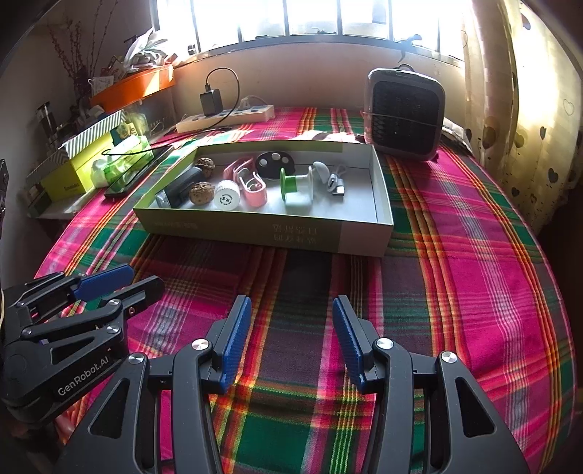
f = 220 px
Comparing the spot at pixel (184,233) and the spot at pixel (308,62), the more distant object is the spot at pixel (308,62).
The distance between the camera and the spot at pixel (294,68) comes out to 467 mm.
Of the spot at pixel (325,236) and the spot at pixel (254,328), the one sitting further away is the spot at pixel (325,236).
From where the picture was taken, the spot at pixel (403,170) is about 263 mm away.
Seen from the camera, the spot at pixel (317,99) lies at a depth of 518 mm.
